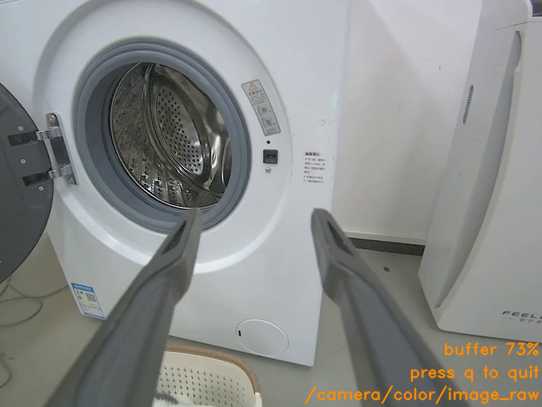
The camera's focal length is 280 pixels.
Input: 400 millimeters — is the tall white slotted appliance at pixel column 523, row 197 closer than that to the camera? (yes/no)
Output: no
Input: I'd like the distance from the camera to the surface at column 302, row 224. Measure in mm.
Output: 450 millimeters
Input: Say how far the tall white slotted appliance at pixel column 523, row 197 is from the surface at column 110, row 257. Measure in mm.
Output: 815 millimeters
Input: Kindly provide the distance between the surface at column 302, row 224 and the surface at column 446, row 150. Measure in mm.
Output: 632 millimeters
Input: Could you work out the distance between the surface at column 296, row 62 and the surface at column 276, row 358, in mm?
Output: 578 millimeters
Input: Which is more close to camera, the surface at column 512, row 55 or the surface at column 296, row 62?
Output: the surface at column 296, row 62
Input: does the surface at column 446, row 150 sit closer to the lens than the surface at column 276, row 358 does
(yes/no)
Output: no
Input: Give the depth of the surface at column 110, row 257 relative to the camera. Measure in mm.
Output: 577 millimeters
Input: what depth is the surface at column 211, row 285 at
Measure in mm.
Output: 551 millimeters
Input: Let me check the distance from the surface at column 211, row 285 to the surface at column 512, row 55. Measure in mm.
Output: 667 millimeters
